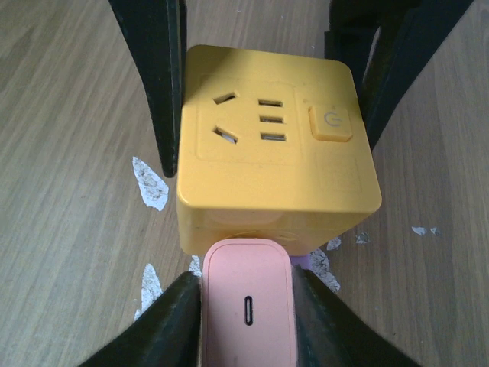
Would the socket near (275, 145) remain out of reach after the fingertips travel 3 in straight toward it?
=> No.
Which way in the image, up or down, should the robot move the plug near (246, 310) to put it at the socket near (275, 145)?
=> up
